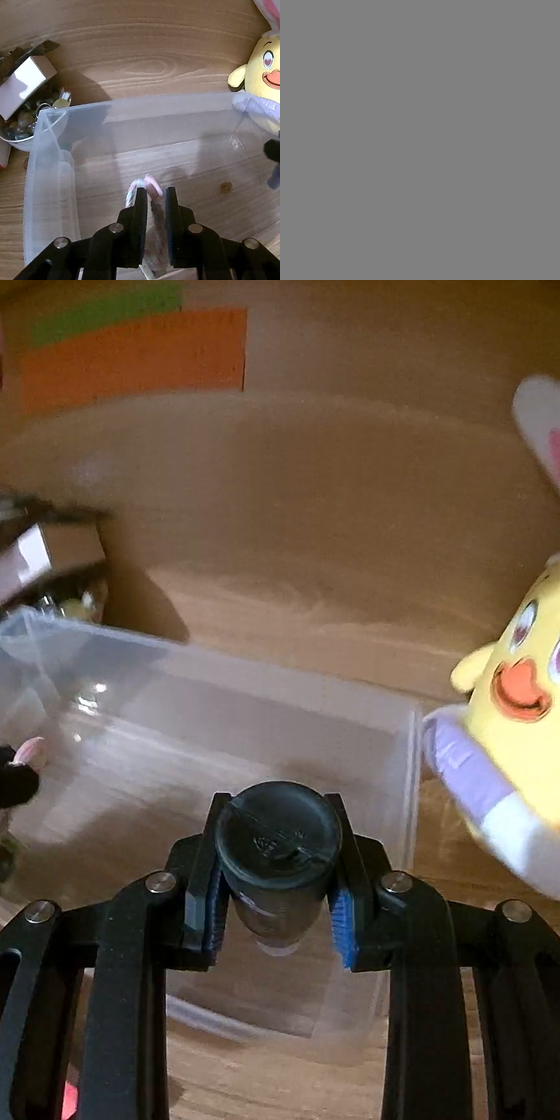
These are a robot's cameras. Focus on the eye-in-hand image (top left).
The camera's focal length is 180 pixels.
farther object (point (244, 232) | the wood-grain desk at (158, 54)) = the wood-grain desk at (158, 54)
front-most of point (205, 132), the small cardboard box at (22, 86) = the small cardboard box at (22, 86)
proximity winner point (65, 195) vs point (49, 178) = point (49, 178)
which farther point (226, 121) or point (13, 111) = point (226, 121)
point (111, 206) distance from viewpoint = 177 mm
